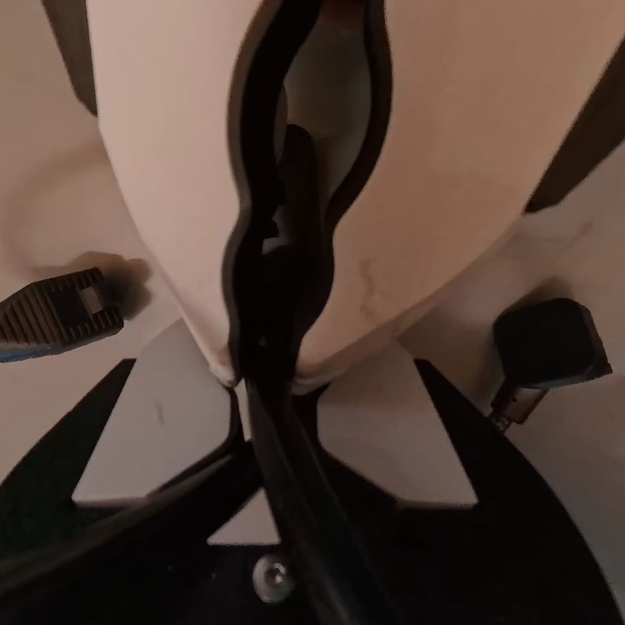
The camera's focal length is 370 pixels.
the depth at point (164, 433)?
0.070 m.
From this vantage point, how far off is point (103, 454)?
0.065 m.
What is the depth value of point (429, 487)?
0.066 m.
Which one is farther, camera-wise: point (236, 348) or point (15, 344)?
Point (15, 344).
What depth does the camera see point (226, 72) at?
0.048 m.
